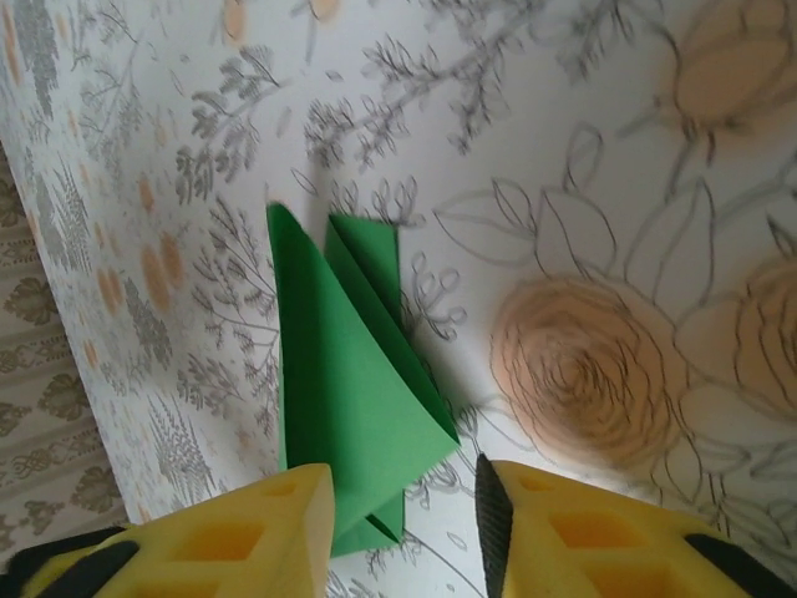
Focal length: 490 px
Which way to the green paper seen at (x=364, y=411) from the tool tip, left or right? left
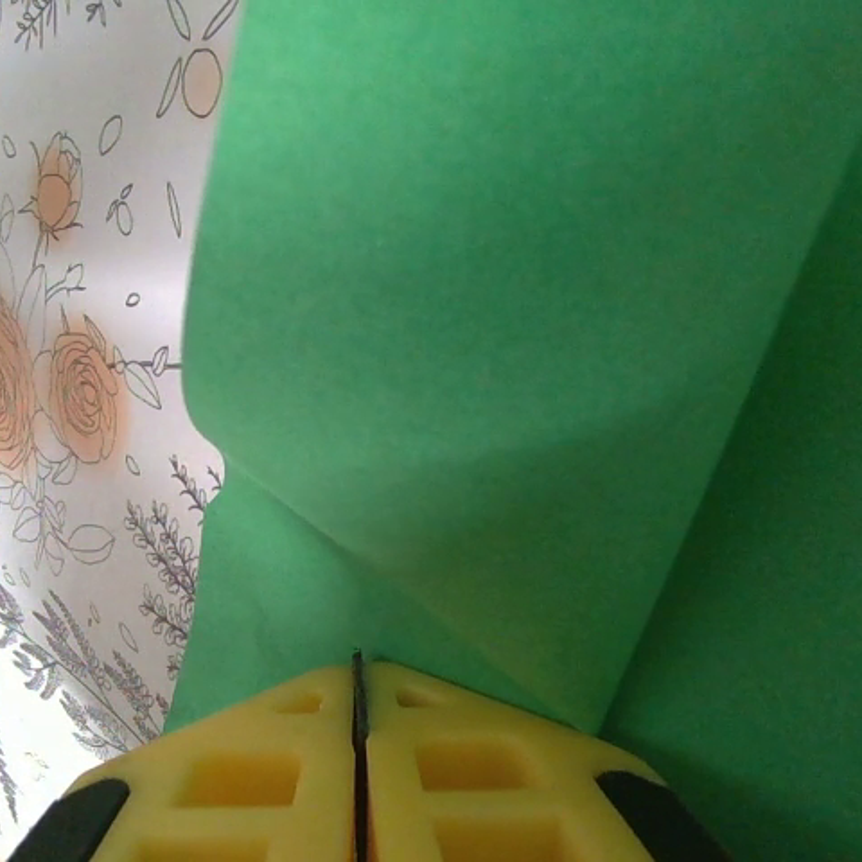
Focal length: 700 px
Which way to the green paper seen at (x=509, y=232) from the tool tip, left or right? right
